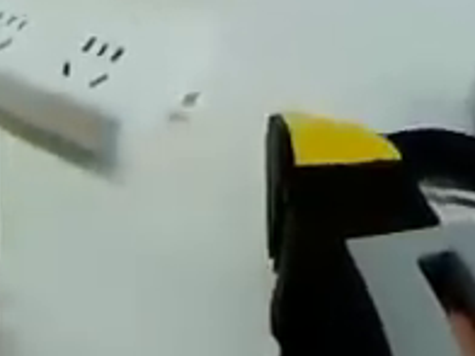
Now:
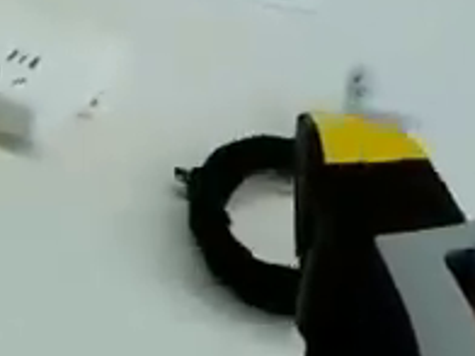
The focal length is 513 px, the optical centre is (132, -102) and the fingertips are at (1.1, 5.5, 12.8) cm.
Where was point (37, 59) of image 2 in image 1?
[120, 50]
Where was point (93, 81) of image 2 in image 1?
[182, 72]
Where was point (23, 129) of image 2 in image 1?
[102, 135]
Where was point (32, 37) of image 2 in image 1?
[107, 23]
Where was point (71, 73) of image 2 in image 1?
[152, 65]
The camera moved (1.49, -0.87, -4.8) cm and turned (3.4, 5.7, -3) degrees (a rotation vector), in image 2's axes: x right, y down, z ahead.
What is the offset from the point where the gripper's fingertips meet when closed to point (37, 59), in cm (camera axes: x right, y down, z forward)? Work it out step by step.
In image 1: (120, 50)
Lens distortion: too large to triangulate
Estimated depth: about 23.6 cm
Right of the camera: about -4.6 cm
Down from the camera: about 7.8 cm
Offset = (right, down, depth) - fingertips = (-4.6, 7.8, 23.6) - (1.1, 5.5, 12.8) = (-5.7, 2.3, 10.8) cm
If I closed now, would that point be between the fingertips? no
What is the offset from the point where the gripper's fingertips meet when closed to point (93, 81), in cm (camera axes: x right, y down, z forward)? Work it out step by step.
In image 1: (182, 72)
Lens distortion: too large to triangulate
Estimated depth: about 25.8 cm
Right of the camera: about -2.1 cm
Down from the camera: about 9.7 cm
Offset = (right, down, depth) - fingertips = (-2.1, 9.7, 25.8) - (1.1, 5.5, 12.8) = (-3.2, 4.2, 13.0) cm
If I closed now, would that point be between the fingertips? no
